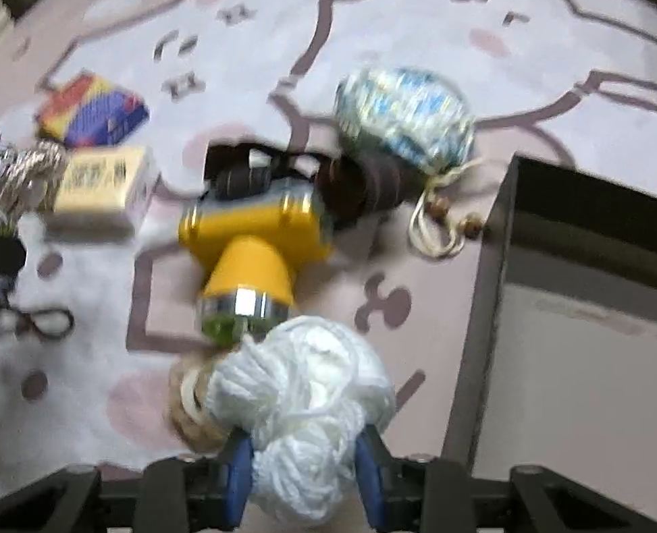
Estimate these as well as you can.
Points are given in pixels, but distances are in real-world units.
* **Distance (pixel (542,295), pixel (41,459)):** 348 mm.
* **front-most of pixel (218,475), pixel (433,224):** Pixel (218,475).
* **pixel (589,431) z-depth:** 269 mm.
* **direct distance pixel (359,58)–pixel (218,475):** 448 mm.
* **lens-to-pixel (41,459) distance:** 269 mm.
